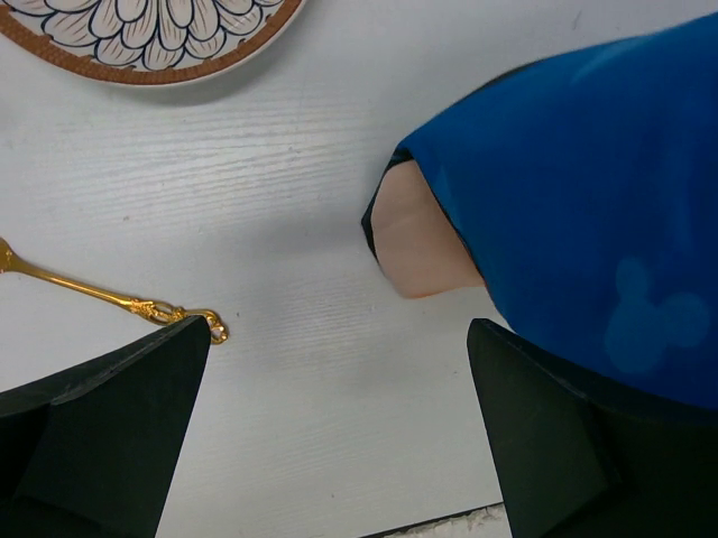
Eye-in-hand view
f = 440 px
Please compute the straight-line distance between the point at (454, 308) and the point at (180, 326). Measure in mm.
About 227 mm apart.
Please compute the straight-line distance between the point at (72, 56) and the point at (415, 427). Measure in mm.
About 320 mm apart.
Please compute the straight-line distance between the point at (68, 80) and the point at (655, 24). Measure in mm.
About 386 mm apart.
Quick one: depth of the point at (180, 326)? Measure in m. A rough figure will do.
Depth: 0.13 m.
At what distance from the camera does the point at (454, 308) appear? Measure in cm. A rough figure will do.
Its depth is about 32 cm.
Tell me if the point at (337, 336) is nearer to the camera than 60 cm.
Yes
